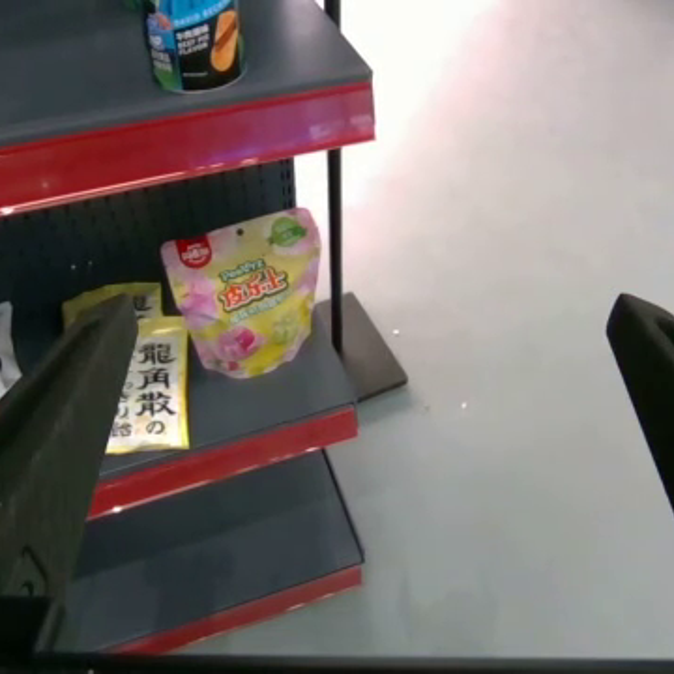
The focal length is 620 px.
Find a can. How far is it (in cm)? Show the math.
Position in the image: (193, 66)
Edges: (148, 45), (242, 45)
Apparent span = 242 - 148 = 94 px
True span ≈ 6.1 cm
Distance from the camera = focal length * true span / apparent span = 620 * 6.1 / 94 = 40.2 cm
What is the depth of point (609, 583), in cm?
120.0
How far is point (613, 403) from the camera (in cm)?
145.9
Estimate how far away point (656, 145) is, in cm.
210.5
